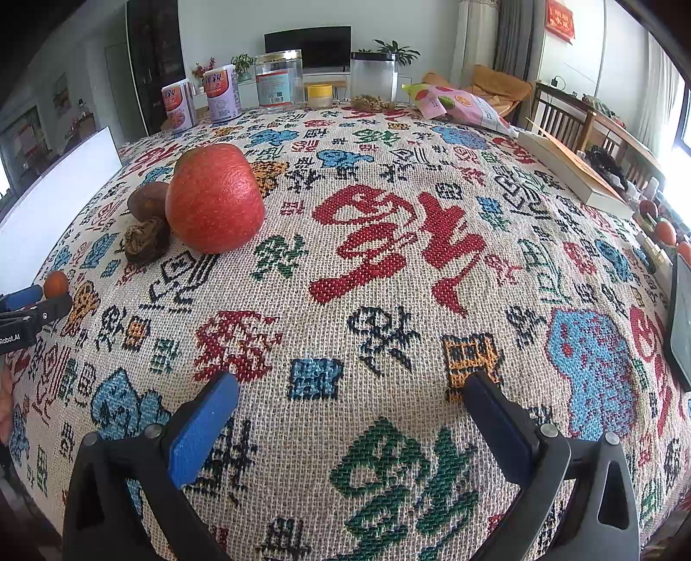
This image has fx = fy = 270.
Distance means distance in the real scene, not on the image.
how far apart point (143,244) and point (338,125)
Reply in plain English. Roughly 306 millimeters in a straight line.
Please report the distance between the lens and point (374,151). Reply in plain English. About 258 millimeters from the camera.
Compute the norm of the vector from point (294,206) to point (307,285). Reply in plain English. Around 82 millimeters.
